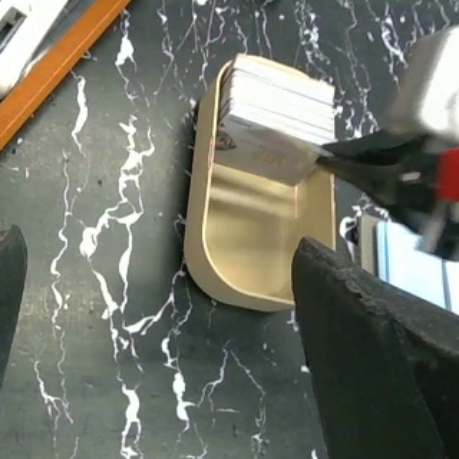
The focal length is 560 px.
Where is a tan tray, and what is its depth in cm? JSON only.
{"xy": [248, 221], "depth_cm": 42.5}
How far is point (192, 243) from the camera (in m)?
0.382
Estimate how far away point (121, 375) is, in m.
0.354
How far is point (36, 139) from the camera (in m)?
0.396
